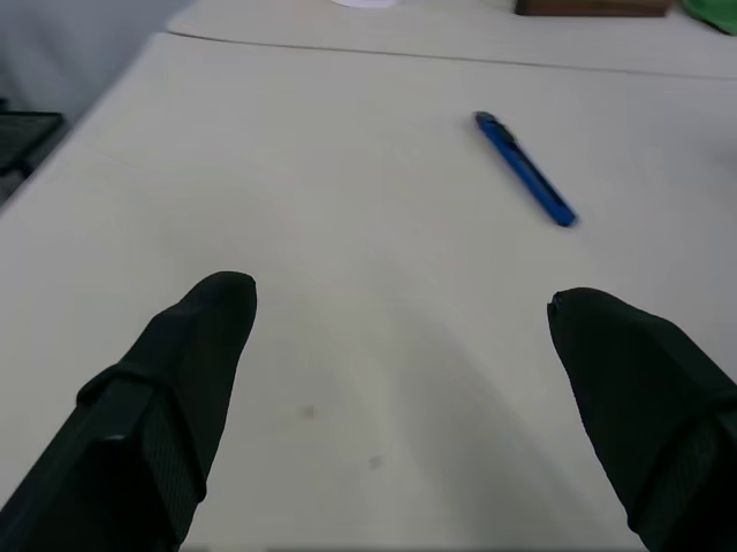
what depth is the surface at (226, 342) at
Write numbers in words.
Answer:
three inches
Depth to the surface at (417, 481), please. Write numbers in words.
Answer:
six inches
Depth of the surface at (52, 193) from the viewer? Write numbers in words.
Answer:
ten inches
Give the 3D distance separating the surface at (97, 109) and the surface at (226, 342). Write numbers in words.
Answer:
twelve inches
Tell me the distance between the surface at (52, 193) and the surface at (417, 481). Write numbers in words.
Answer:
ten inches
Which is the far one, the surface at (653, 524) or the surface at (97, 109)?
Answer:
the surface at (97, 109)
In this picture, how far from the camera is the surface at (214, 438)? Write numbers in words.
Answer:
three inches
